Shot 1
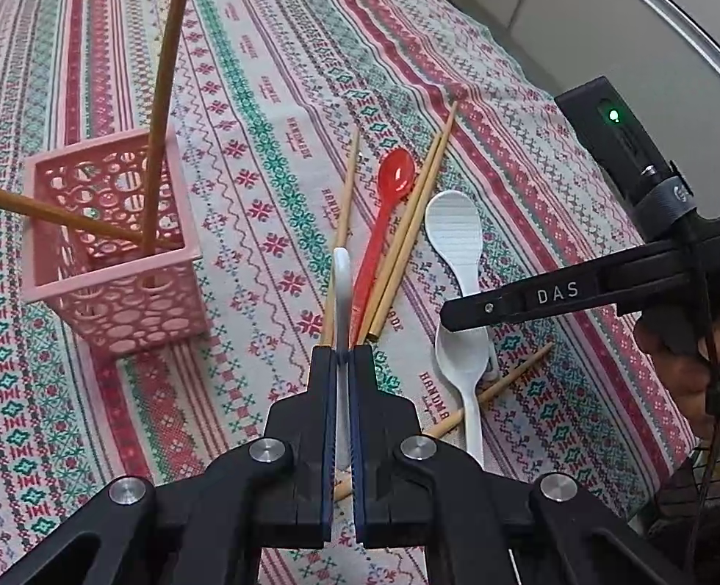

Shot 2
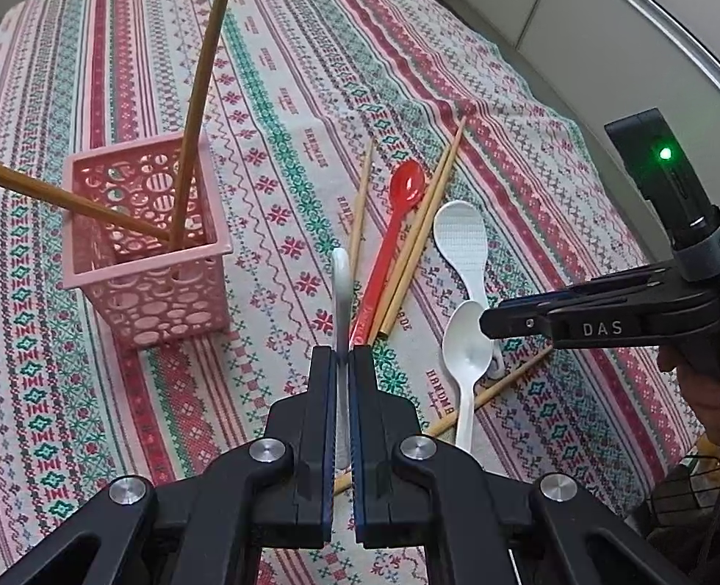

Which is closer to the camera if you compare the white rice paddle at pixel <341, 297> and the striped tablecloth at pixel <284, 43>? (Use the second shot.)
The white rice paddle.
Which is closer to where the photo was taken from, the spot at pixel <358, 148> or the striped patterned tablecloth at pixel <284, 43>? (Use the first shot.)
The spot at pixel <358, 148>.
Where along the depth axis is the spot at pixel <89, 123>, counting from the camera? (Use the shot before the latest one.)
30.6 centimeters.
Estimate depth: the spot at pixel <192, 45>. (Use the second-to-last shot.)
36.7 centimeters.
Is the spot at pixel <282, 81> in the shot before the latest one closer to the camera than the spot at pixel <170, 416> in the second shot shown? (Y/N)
N.
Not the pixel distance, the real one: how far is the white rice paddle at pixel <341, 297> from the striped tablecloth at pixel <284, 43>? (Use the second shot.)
40.8 centimeters.
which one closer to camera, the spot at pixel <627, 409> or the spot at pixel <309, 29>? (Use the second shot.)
The spot at pixel <627, 409>.
